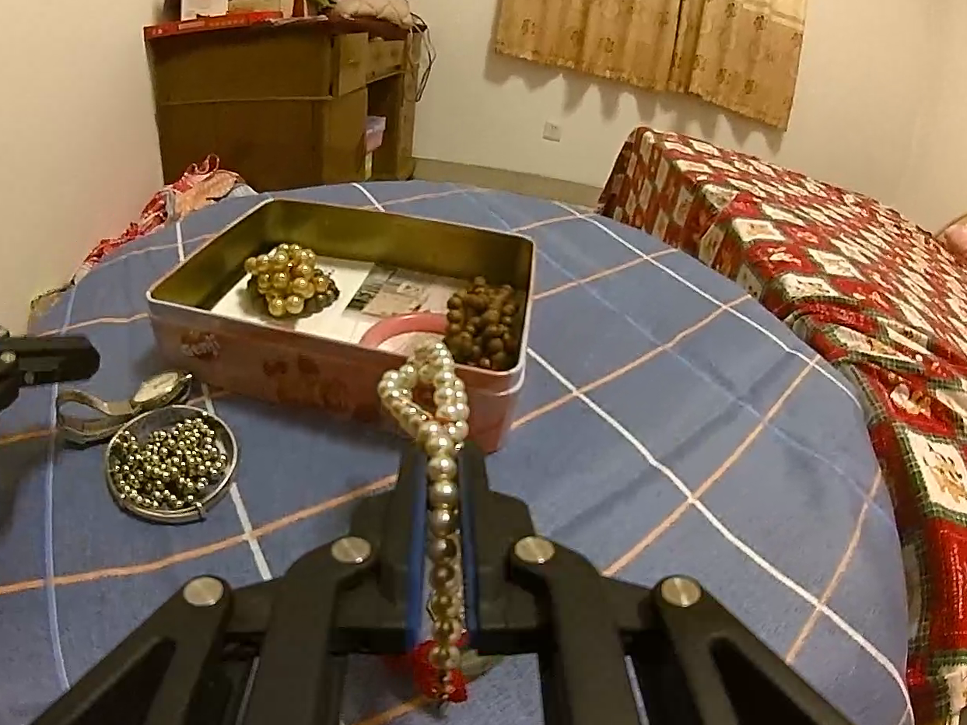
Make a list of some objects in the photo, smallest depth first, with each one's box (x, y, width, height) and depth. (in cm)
- round bowl of beads: [106, 405, 131, 119], 18.0 cm
- wristwatch: [56, 371, 137, 76], 21.2 cm
- round bowl of beads: [244, 243, 95, 76], 28.0 cm
- pink ring: [359, 312, 88, 36], 28.2 cm
- brown wooden desk: [148, 19, 274, 172], 110.8 cm

